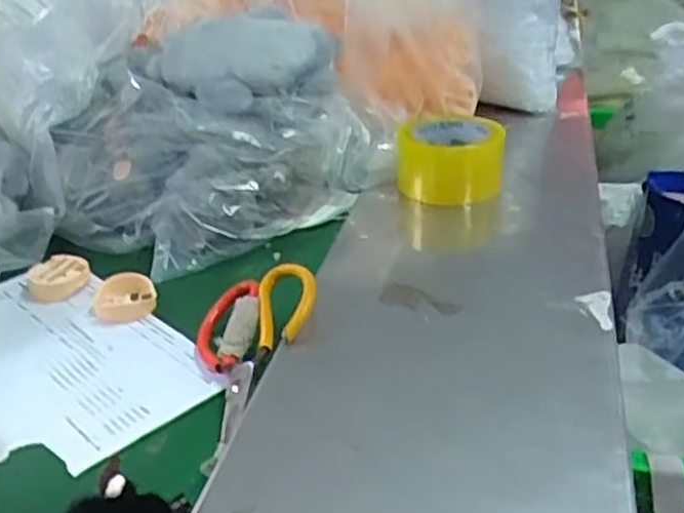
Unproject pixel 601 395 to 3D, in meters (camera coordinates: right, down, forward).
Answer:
(0.173, 0.093, 0.512)

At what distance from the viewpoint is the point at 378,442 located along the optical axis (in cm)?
46.5

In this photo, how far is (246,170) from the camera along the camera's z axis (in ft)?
2.454

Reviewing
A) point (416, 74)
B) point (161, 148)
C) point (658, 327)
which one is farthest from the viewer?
point (658, 327)

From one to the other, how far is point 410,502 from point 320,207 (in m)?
0.432

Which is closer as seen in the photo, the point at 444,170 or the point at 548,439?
the point at 548,439

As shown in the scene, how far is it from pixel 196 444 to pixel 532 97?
0.668m

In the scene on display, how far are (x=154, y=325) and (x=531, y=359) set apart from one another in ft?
1.016

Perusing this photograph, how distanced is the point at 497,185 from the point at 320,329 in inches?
13.49

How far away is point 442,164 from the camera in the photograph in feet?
2.594

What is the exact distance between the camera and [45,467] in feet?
1.639

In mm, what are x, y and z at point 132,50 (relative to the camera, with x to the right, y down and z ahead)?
(-230, -227, 815)

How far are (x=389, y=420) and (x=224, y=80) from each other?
16.84 inches

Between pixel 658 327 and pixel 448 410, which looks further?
pixel 658 327

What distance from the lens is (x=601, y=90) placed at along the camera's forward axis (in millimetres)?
2248

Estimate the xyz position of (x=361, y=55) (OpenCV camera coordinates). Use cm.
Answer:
(2.0, -21.2, 79.6)

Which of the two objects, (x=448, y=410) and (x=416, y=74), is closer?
(x=448, y=410)

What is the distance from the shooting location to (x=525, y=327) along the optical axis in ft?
1.888

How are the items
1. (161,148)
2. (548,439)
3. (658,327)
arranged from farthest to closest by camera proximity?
(658,327) → (161,148) → (548,439)

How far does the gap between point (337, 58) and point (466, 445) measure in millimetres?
503

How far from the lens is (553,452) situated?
46.1 centimetres

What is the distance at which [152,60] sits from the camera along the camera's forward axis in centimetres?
81.0

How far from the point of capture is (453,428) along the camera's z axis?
1.576 feet
